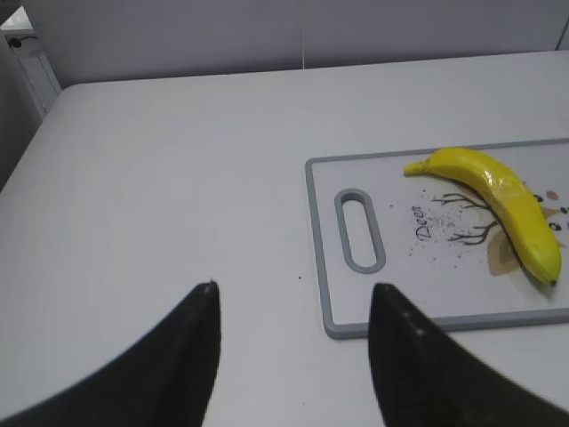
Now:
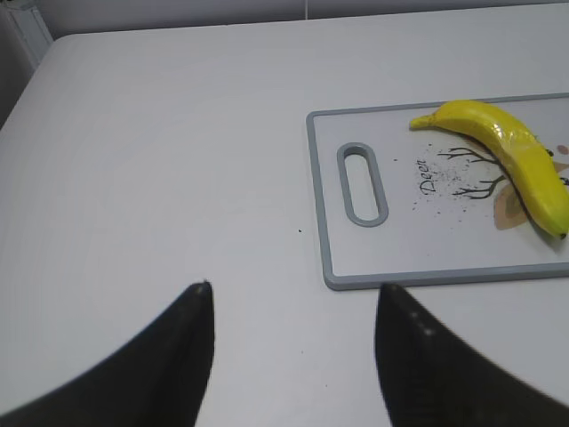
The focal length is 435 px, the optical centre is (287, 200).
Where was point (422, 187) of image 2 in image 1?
[418, 233]
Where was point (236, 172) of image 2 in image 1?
[238, 218]
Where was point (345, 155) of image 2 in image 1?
[343, 200]
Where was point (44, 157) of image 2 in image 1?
[52, 205]
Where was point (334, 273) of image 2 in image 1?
[334, 321]
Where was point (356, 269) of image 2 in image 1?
[356, 317]
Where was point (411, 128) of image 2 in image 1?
[405, 174]
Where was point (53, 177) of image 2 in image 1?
[60, 225]
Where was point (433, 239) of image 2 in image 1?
[429, 286]
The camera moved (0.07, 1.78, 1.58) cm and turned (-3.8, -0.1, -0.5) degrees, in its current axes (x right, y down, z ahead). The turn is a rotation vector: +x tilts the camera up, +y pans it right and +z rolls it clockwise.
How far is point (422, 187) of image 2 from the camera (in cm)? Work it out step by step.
Match in image 1: (418, 233)
Lens distortion: small
Corrected for the turn = (418, 233) rotated by (3.8, 0.1, 0.5) degrees = (418, 205)
Disparity in y = 205 - 187 = 18 px
Pixels from centre = 205 - 200 = 5 px
Depth = (focal length · move down - pixels from centre · move ahead) / disparity = (435 · 1.78 - 5 · 1.58) / 18 = (774.3 - 7.9) / 18 = 766.4 / 18 = 42.6 cm
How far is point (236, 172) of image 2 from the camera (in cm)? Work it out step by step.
Match in image 1: (238, 218)
Lens distortion: small
Corrected for the turn = (238, 218) rotated by (3.8, 0.1, 0.5) degrees = (239, 189)
Disparity in y = 189 - 172 = 17 px
Pixels from centre = 189 - 200 = -11 px
Depth = (focal length · move down - pixels from centre · move ahead) / disparity = (435 · 1.78 - (-11) · 1.58) / 17 = (774.3 - (-17.38)) / 17 = 791.68 / 17 = 46.6 cm
